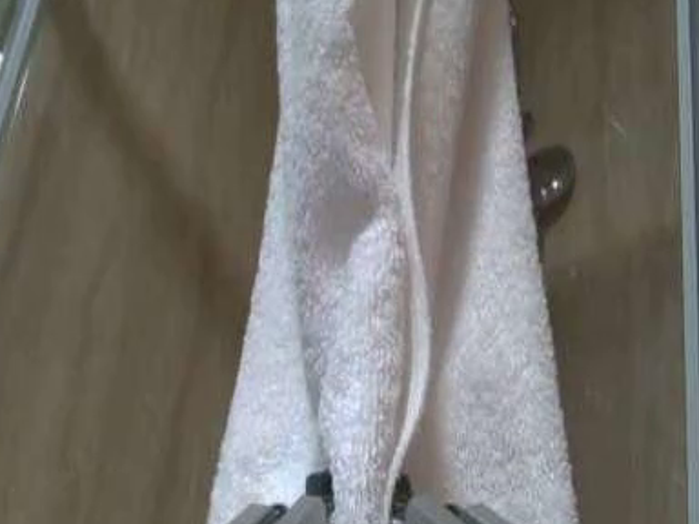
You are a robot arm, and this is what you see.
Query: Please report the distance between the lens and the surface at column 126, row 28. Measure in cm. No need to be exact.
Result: 100 cm
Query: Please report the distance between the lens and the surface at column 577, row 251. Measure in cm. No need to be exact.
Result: 98 cm
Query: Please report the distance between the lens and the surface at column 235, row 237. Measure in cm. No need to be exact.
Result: 109 cm
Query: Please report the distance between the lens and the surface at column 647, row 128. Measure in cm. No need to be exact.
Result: 97 cm
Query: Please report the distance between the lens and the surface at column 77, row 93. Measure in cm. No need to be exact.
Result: 92 cm
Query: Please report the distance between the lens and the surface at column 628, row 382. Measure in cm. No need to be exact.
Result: 86 cm
